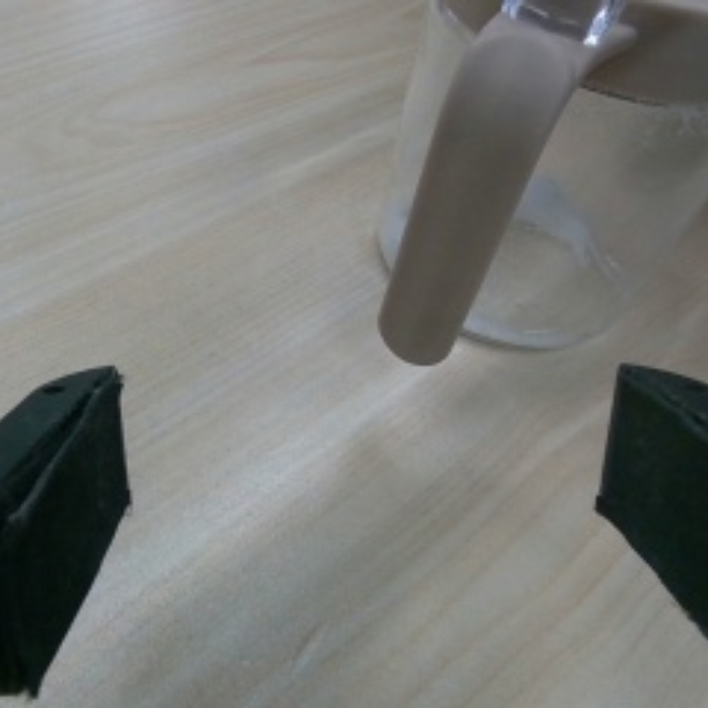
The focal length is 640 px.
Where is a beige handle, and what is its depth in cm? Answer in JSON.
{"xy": [526, 66], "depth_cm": 9.9}
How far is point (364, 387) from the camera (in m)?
0.167
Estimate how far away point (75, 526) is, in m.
0.078
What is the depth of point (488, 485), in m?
0.153
